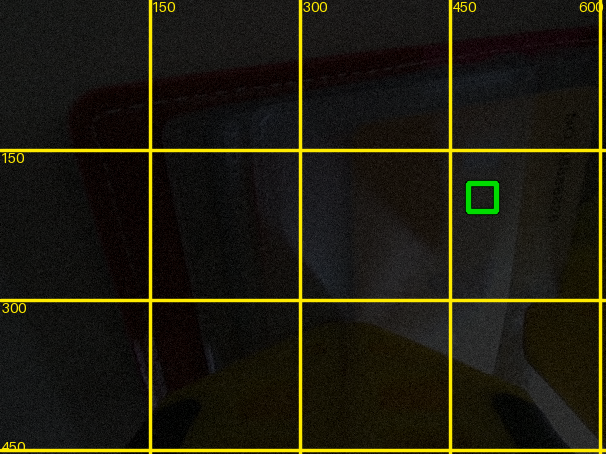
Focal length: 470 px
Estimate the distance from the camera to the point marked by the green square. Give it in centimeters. 9.5
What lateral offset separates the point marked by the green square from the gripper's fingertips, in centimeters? 2.7 to the right
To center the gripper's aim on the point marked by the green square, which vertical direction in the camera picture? up
